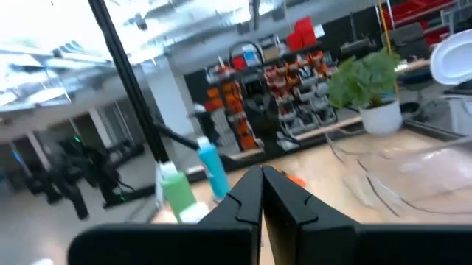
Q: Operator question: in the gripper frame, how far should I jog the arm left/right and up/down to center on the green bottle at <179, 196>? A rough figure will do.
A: 12 cm to the left, 21 cm down.
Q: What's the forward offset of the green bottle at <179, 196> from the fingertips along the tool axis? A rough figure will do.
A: 28 cm.
